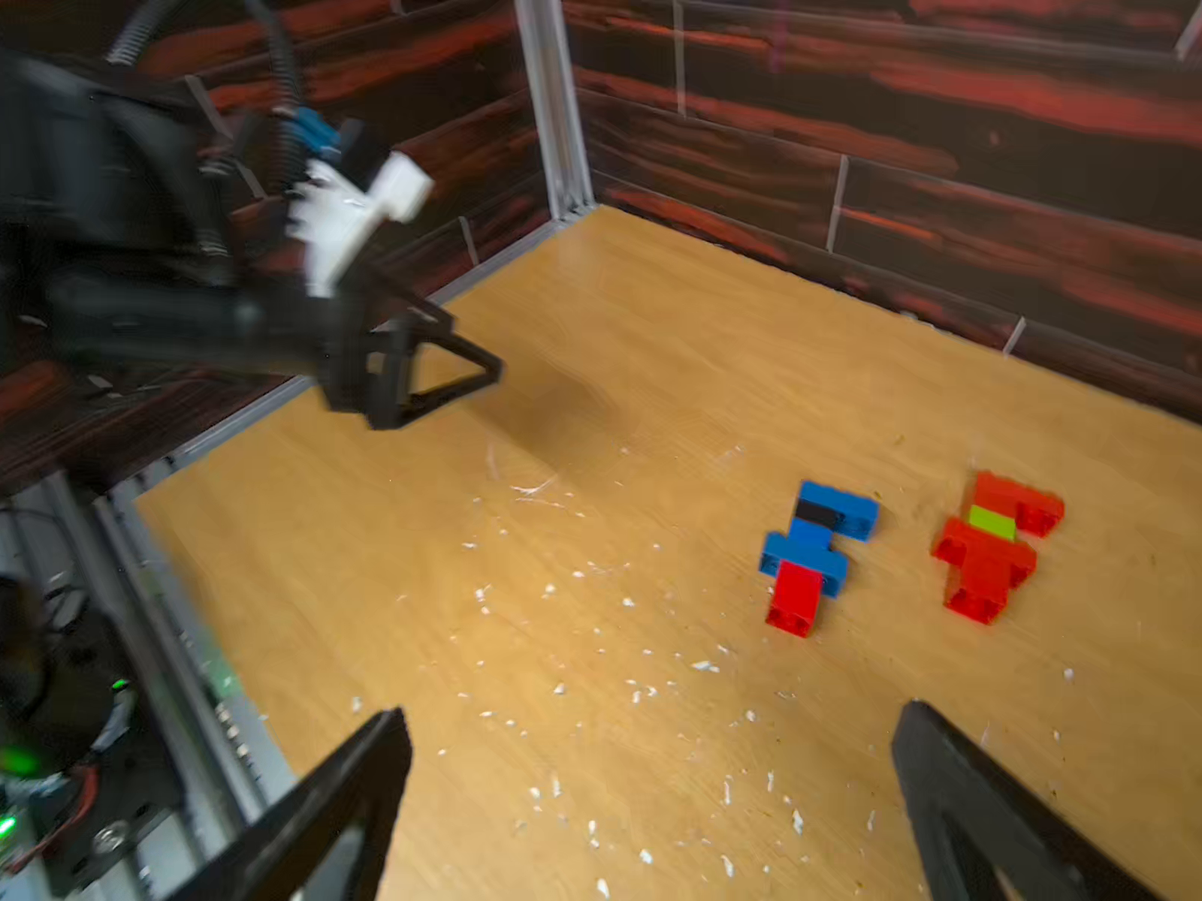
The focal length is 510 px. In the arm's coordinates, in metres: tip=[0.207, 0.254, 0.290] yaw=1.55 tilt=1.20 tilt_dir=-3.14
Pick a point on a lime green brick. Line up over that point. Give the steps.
Lime green brick: at (987, 520)
Going straight down, the gripper lands at: (665, 875)
Error right in the image ≈ 0.257 m
Error up in the image ≈ 0.202 m
Image right, in the arm's axes = (cos(yaw), sin(yaw)) = (cos(1.55), sin(1.55)) = (0.021, 1.000)
Image up, in the arm's axes = (-sin(yaw), cos(yaw)) = (-1.000, 0.021)
Move = error right × image right + error up × image up = 0.257 × (0.021, 1.000) + 0.202 × (-1.000, 0.021) = (-0.197, 0.261) m
New position = tip + move = (0.207, 0.254) + (-0.197, 0.261) = (0.010, 0.515) m
Length of the move = √((-0.197)² + 0.261²) = 0.327 m
Lined up already (within 0.02 m)? 0.327 ≥ 0.02, so no
